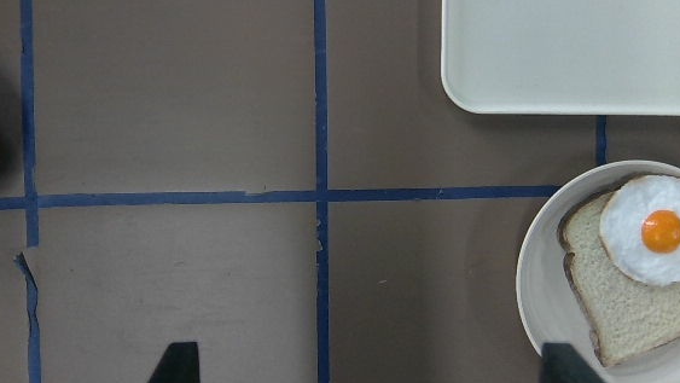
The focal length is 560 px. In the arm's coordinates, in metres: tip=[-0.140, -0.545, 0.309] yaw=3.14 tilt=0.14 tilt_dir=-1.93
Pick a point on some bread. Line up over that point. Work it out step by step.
Bread: at (634, 317)
Where the gripper would land: (322, 232)
Offset right in the picture: about 0.258 m
Offset up in the picture: about -0.076 m
Picture right, in the arm's axes = (cos(yaw), sin(yaw)) = (cos(3.14), sin(3.14)) = (-1.000, 0.002)
Picture up, in the arm's axes = (-sin(yaw), cos(yaw)) = (-0.002, -1.000)
Move = offset right * picture right + offset up * picture up = 0.258 * (-1.000, 0.002) + (-0.076) * (-0.002, -1.000) = (-0.258, 0.077) m
Target = tip + move = (-0.140, -0.545) + (-0.258, 0.077) = (-0.398, -0.468) m
Length of the move = sqrt((-0.258)^2 + 0.077^2) = 0.269 m
Already lined up (within 0.02 m)? 0.269 >= 0.02, so no
